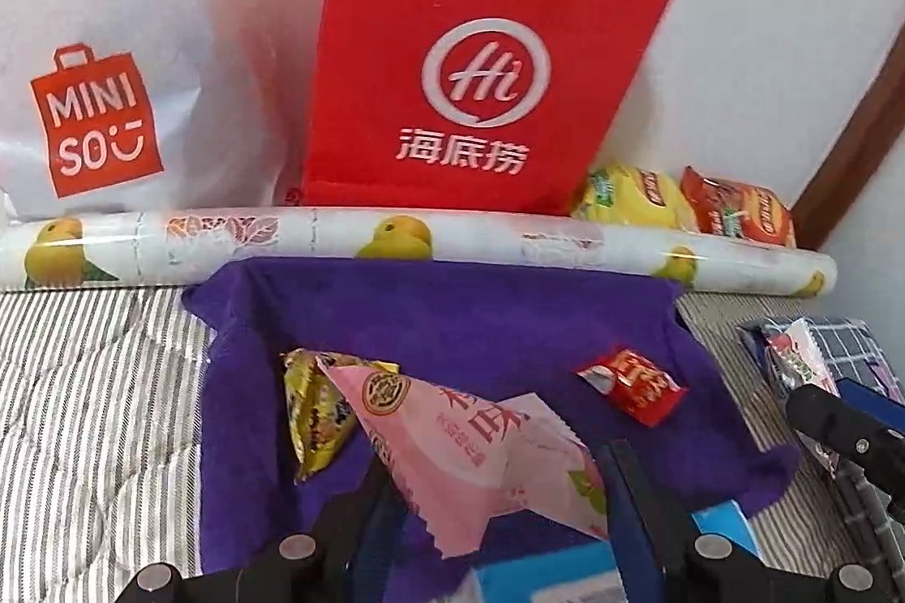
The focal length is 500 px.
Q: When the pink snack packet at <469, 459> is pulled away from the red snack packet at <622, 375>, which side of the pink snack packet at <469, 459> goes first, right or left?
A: left
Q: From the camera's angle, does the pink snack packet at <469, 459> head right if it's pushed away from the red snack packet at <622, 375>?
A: no
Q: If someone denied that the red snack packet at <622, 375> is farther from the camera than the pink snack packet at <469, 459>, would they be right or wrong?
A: wrong
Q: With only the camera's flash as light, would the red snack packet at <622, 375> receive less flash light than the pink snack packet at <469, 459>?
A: yes
